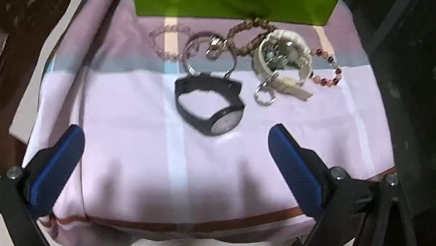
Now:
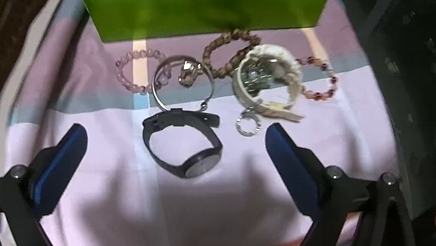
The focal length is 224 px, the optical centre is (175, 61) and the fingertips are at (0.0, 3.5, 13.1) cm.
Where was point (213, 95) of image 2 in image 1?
[235, 69]
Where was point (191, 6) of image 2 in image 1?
out of view
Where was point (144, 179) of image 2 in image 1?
[170, 132]
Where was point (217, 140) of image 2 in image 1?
[240, 102]
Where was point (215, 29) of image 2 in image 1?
[239, 16]
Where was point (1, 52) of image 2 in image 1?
[51, 2]
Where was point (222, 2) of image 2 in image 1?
out of view
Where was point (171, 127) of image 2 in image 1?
[197, 91]
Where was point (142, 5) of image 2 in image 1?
out of view
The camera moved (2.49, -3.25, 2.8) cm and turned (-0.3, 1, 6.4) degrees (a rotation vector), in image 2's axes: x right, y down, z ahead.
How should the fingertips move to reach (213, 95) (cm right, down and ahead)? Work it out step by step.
Same point in image 1: (235, 69)
Lens distortion: small
Corrected for the turn = (235, 69) rotated by (0.3, -1, -6.4) degrees = (231, 61)
Shift in y = 61 - 95 = -34 px
Pixels from centre = 61 - 61 = 0 px
Depth = (focal length * move down - pixels from centre * move ahead) / shift = (224 * (-3.25) - 0 * 2.8) / (-34) = (-728 - 0) / (-34) = -728 / (-34) = 21.4 cm
Right of the camera = (x - centre x) * depth / focal length = (213 - 175) * 21.4 / 224 = 3.6 cm
Down from the camera = (y - centre y) * depth / focal length = (95 - 61) * 21.4 / 224 = 3.2 cm
Offset = (right, down, depth) - fingertips = (3.6, 3.2, 21.4) - (0.0, 3.5, 13.1) = (3.6, -0.3, 8.3) cm
Is that point where the fingertips would close? no
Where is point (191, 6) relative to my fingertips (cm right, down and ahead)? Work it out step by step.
Same point in image 1: out of view, so can't triangulate
Depth by eye: about 22.1 cm
Right of the camera = (x - centre x) * depth / focal length = (191 - 175) * 22.1 / 224 = 1.6 cm
Down from the camera = (y - centre y) * depth / focal length = (6 - 61) * 22.1 / 224 = -5.4 cm
Offset = (right, down, depth) - fingertips = (1.6, -5.4, 22.1) - (0.0, 3.5, 13.1) = (1.6, -8.9, 9.0) cm
Is that point where the fingertips would close? no
